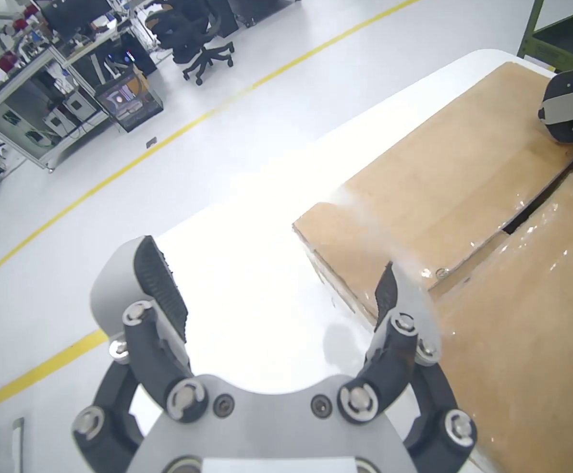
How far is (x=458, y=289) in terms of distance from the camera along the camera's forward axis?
159mm

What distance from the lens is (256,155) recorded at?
5.106ft

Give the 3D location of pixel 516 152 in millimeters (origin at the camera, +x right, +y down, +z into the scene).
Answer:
(197, -72, 192)

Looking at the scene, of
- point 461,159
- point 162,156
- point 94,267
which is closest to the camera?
point 461,159

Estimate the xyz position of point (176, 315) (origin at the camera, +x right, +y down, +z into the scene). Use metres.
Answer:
(-0.049, 0.035, 0.097)

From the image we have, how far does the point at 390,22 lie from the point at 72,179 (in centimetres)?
339.2

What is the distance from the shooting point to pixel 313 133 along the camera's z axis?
150.3 centimetres

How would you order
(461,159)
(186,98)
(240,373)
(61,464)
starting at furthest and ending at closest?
(186,98), (61,464), (240,373), (461,159)

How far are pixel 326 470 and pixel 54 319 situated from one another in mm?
2053

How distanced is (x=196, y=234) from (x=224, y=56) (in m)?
2.731

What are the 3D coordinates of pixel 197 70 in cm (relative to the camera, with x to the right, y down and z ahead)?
(-100.0, -187.5, 251.5)

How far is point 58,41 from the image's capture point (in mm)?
1940

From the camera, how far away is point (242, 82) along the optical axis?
7.017 ft

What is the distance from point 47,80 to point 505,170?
3.803 metres

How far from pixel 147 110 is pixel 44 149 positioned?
4.539 feet

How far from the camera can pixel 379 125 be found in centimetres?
48.3

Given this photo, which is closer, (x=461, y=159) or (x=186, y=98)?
(x=461, y=159)

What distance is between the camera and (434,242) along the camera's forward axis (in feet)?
0.588

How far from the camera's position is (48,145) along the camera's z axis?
7.814ft

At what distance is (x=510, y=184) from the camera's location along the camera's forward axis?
0.598ft

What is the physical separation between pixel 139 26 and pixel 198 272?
14.621 ft
